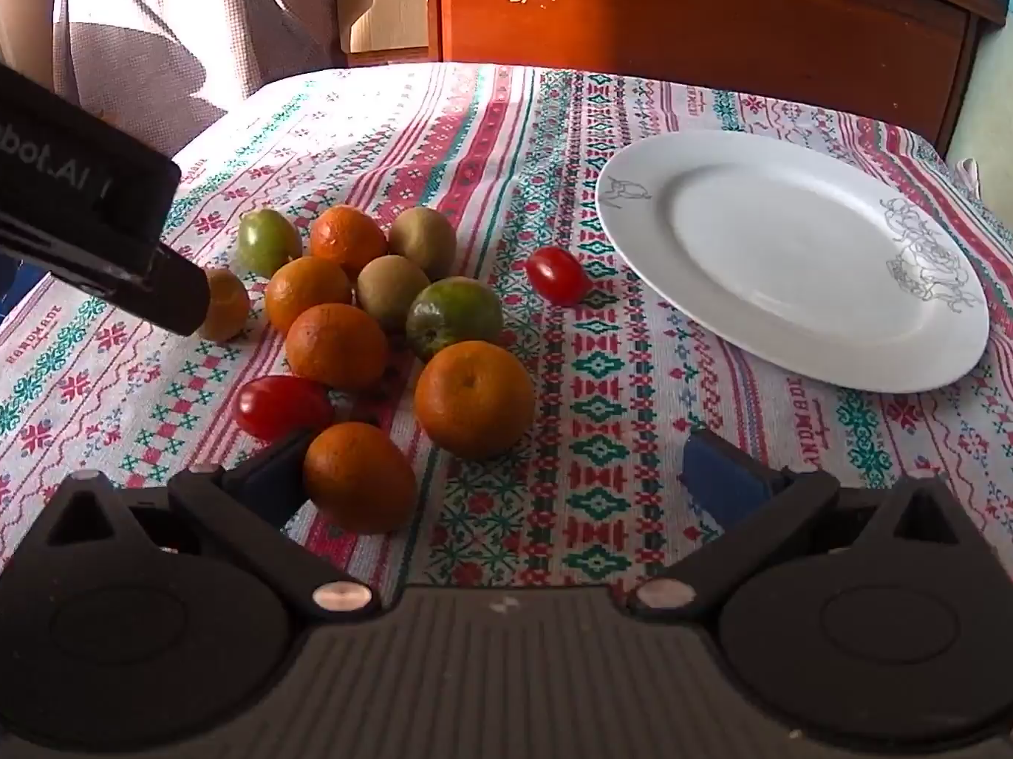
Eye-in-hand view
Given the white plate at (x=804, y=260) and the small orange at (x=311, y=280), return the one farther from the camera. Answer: The white plate
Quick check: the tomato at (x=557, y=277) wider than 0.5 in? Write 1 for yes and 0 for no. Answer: 1
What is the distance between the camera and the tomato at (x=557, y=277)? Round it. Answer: Around 20 cm
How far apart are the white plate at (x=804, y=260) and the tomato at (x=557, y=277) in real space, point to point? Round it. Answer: Around 12 cm
